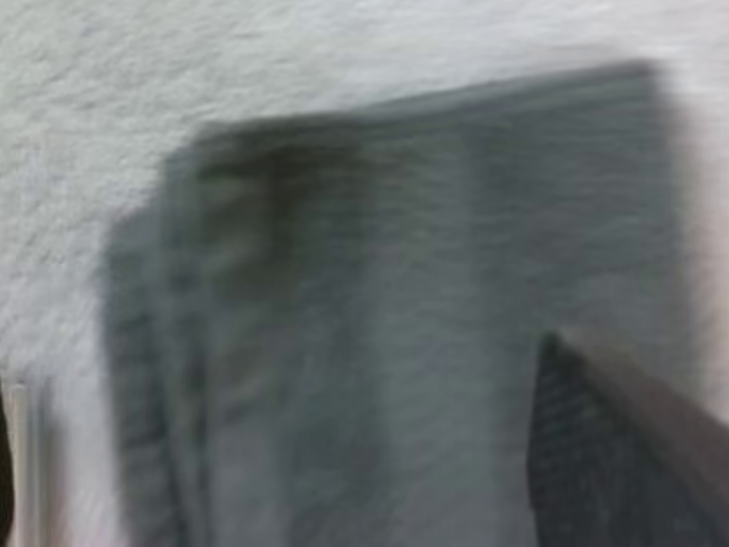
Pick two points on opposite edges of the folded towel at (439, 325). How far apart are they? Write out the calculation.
Physical size ≈ 14.5 cm
Opposite edges: (104, 381), (699, 283)
Size in the image = √((699 − 104)² + (381 − 283)²) = 603 px
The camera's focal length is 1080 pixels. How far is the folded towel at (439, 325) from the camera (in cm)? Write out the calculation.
Distance from the camera = focal length × physical size / size in the image = 1080 × 14.5 / 603 = 26.0 cm
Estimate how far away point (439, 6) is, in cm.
26.0
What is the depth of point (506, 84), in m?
0.256
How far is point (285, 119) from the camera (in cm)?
26.9
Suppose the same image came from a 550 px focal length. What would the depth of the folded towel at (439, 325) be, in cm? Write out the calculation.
Distance from the camera = focal length × physical size / size in the image = 550 × 14.5 / 603 = 13.2 cm
